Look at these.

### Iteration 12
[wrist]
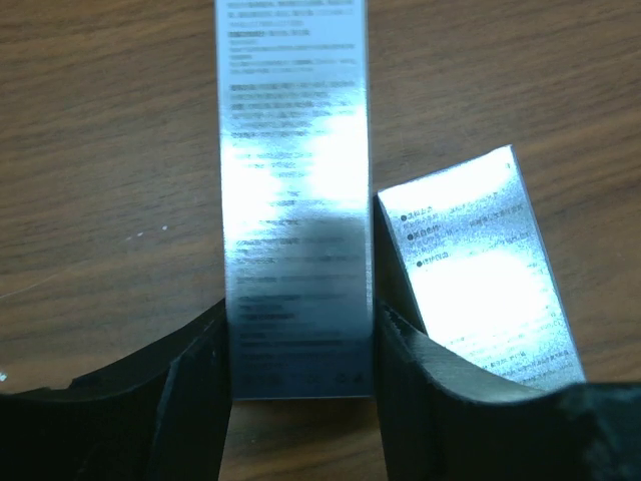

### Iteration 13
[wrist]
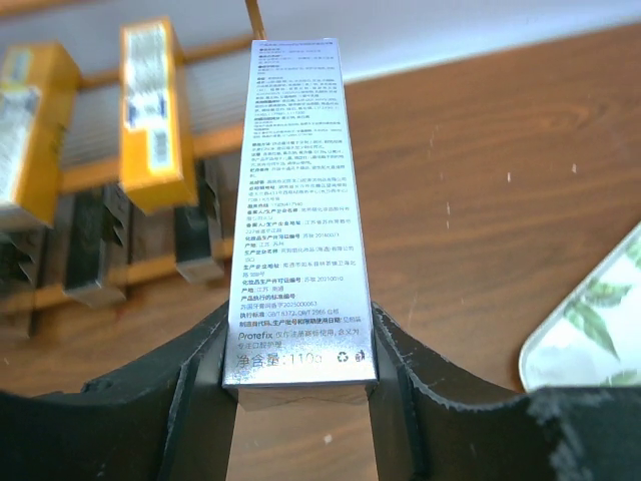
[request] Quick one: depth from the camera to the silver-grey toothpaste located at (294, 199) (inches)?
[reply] 5.5 inches or so.
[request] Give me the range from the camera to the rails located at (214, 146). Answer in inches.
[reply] The depth is 14.1 inches.
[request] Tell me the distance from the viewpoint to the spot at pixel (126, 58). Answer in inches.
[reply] Roughly 14.0 inches.
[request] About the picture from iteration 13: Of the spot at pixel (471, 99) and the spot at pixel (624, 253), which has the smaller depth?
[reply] Going with the spot at pixel (624, 253).
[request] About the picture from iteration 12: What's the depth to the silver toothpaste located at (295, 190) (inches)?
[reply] 4.6 inches or so.
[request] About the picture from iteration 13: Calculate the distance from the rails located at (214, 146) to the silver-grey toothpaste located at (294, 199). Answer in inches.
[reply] About 9.8 inches apart.
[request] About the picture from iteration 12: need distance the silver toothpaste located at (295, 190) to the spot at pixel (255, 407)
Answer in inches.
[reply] I'd say 3.6 inches.
